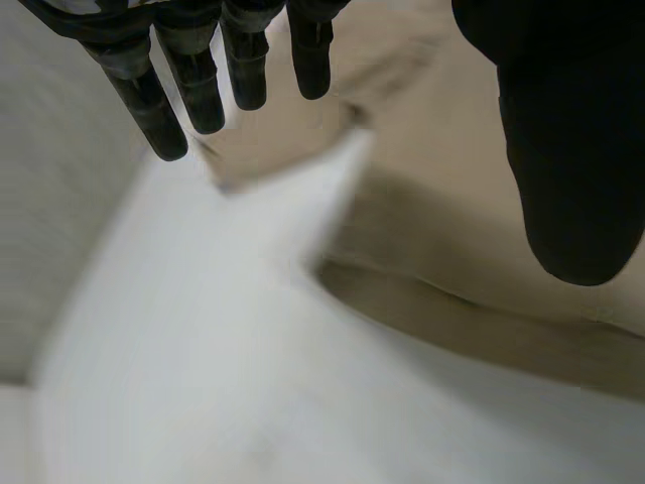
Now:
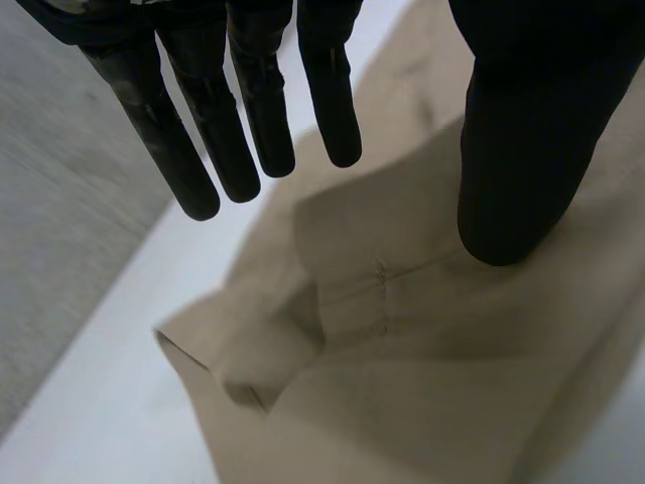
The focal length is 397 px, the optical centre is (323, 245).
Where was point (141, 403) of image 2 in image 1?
[185, 200]
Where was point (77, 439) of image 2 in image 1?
[152, 219]
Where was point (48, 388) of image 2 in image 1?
[129, 196]
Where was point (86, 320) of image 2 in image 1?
[145, 155]
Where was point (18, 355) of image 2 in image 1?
[108, 175]
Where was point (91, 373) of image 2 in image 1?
[154, 186]
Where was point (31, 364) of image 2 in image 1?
[116, 181]
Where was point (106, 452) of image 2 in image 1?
[169, 223]
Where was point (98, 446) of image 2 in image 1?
[164, 221]
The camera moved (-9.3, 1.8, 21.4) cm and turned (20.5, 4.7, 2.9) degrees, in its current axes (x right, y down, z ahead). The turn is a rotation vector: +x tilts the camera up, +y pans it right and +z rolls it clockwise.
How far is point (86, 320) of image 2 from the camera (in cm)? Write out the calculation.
Same point in image 1: (145, 155)
Lens distortion: small
Corrected for the turn = (145, 155) rotated by (-20.5, -4.7, -2.9) degrees = (106, 308)
Shift in x = 106 - 86 = 20 px
Pixels from centre = 106 - 323 = -217 px
Depth = (focal length × move right - pixels from centre × move ahead) / shift = (397 × (-9.3) - (-217) × 21.4) / 20 = (-3692.1 - (-4643.8)) / 20 = 951.7 / 20 = 47.6 cm
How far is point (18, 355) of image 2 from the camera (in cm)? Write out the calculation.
Same point in image 1: (108, 175)
Lens distortion: small
Corrected for the turn = (108, 175) rotated by (-20.5, -4.7, -2.9) degrees = (62, 331)
Shift in x = 62 - 18 = 44 px
Pixels from centre = 62 - 323 = -261 px
Depth = (focal length × move right - pixels from centre × move ahead) / shift = (397 × (-9.3) - (-261) × 21.4) / 44 = (-3692.1 - (-5585.4)) / 44 = 1893.3 / 44 = 43.0 cm
